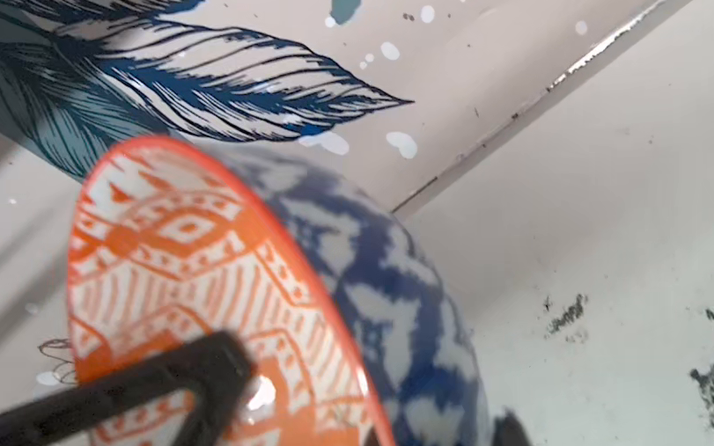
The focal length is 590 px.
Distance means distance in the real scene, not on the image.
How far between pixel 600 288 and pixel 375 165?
225 millimetres

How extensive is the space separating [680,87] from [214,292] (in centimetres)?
29.7

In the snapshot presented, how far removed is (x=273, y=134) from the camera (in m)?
0.472

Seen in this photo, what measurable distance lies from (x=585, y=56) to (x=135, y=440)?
0.383m

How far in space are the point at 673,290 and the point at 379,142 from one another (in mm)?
255

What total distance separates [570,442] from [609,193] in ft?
0.422

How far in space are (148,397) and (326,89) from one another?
0.313 metres

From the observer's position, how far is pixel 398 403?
0.083 meters

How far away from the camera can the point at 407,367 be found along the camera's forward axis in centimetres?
8.5

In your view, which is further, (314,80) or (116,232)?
(314,80)

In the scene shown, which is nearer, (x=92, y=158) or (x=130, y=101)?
(x=130, y=101)

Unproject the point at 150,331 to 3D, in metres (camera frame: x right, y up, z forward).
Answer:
(-0.053, -0.025, 0.176)

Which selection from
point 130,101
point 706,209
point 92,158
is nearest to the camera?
point 706,209

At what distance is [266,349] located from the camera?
17.4 cm

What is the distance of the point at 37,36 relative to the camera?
0.414 metres

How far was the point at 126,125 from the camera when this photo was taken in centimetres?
46.2

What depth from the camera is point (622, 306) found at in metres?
0.302

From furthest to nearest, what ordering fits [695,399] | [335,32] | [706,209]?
[335,32]
[706,209]
[695,399]

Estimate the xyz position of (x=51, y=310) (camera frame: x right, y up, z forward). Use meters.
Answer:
(-0.255, -0.062, 0.575)

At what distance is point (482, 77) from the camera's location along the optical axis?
0.443 meters

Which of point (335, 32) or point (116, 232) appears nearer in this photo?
point (116, 232)

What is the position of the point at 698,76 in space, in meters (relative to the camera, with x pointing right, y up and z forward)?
(0.206, 0.081, 0.324)

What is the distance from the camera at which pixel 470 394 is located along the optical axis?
0.096 m
